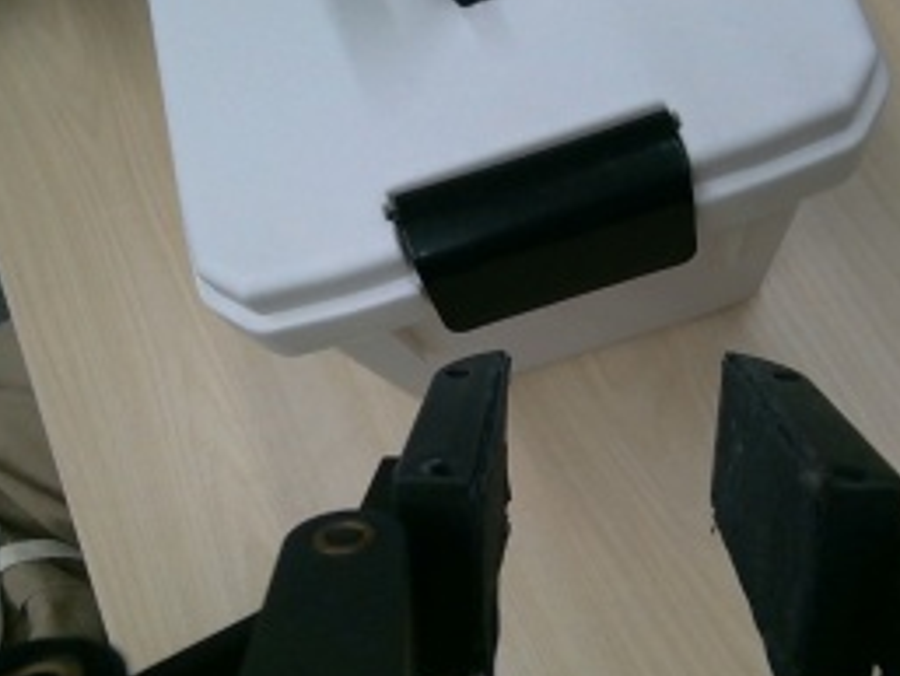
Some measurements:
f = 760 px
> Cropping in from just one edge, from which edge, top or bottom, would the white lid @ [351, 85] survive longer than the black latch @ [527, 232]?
Bottom
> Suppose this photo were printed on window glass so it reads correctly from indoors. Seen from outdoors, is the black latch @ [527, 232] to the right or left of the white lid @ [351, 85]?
Left
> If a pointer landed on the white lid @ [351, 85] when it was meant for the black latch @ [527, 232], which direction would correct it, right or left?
Right
